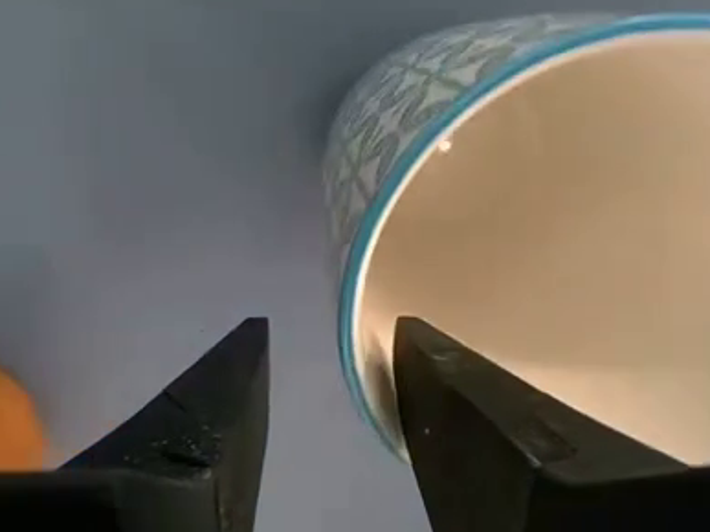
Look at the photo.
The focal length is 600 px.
Prompt: How far is the teal-patterned mug at (x=586, y=235) away from the spot at (x=213, y=72)? Give it in centimeters.
Response: 10.9

Prompt: How far is the spot at (x=299, y=399) away from the spot at (x=413, y=400)? Give it in centimeters.
Response: 13.1

Prompt: How far is the spot at (x=250, y=492) away from the spot at (x=446, y=485)? Give it in centimeters.
Response: 2.7

